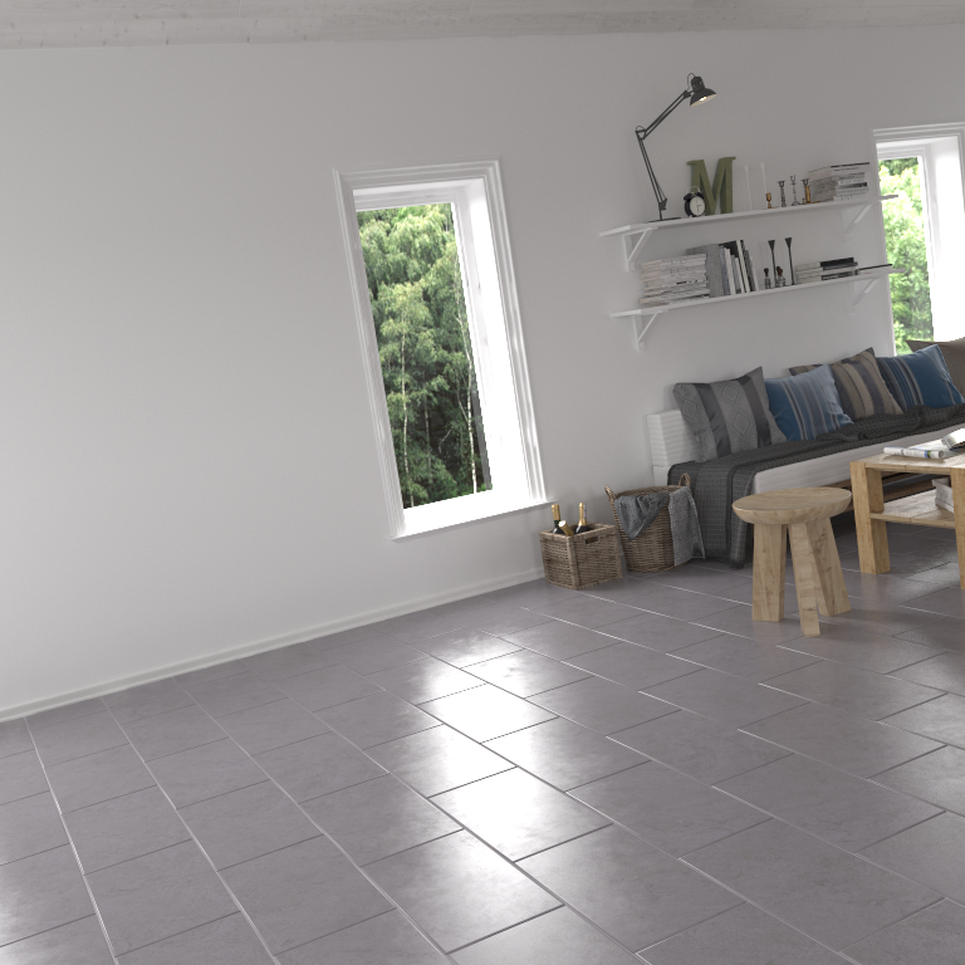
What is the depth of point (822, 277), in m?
6.174
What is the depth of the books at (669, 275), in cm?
578.6
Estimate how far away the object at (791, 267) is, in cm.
608.3
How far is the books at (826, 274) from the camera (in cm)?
617.7
